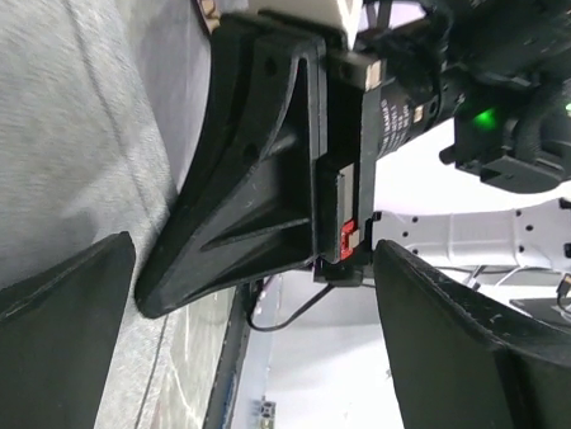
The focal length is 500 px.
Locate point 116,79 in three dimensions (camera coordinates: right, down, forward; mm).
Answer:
(-58, -47, 167)

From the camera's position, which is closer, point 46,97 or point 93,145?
point 46,97

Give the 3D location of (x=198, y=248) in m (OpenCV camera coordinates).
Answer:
(-0.035, 0.013, 0.198)

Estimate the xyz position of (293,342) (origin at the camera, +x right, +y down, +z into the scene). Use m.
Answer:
(0.022, 0.353, 1.401)

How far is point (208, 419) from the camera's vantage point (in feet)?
1.35

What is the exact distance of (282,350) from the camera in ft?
4.65

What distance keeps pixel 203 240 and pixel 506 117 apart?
16.6 cm

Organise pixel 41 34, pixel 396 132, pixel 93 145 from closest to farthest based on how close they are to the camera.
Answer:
pixel 41 34, pixel 93 145, pixel 396 132

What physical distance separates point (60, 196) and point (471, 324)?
11.6 cm

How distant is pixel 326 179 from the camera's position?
200mm

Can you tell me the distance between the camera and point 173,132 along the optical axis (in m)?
0.25

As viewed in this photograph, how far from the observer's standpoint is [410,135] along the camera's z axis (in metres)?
0.23

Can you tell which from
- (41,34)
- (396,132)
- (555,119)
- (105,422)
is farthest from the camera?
(555,119)

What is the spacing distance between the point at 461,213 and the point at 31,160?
0.47 metres

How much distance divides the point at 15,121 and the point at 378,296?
0.11m

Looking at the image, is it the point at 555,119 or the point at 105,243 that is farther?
the point at 555,119

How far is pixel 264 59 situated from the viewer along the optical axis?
0.18 meters

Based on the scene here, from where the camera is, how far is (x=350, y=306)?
1.33 metres

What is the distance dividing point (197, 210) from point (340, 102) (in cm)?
7.1

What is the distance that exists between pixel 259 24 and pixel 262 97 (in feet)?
0.10

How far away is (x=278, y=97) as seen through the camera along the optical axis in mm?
175

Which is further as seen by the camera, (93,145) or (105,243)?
(93,145)

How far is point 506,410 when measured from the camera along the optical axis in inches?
2.65
